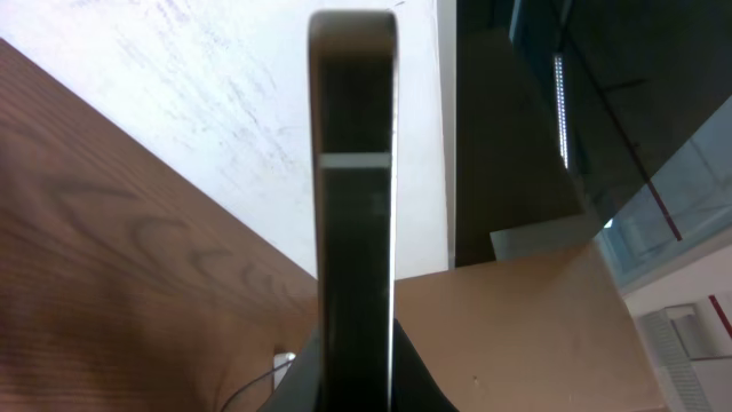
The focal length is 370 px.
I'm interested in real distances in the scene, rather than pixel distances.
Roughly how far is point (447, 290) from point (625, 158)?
0.550m

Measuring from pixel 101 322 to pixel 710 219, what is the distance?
2675 millimetres

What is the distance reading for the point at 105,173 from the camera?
37.8 cm

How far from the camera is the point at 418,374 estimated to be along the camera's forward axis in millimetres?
65

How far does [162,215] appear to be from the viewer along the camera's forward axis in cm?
45.2

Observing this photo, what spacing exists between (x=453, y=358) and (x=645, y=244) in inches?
93.09

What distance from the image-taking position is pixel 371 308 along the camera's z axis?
0.193ft

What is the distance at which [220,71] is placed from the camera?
36.8 centimetres

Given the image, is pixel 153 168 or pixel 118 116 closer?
pixel 118 116

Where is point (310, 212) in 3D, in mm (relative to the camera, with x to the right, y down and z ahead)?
(-106, 10, 675)

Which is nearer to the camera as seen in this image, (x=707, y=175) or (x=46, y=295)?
(x=46, y=295)

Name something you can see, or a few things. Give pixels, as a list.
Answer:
- phone (353, 229)

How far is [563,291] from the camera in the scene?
3.288 feet

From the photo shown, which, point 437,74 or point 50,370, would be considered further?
point 437,74

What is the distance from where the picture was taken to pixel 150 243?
42.3 centimetres

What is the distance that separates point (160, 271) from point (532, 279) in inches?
36.73

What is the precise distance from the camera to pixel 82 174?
0.351 metres

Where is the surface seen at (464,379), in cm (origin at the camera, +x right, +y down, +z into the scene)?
(24.7, 44.5, 95.4)
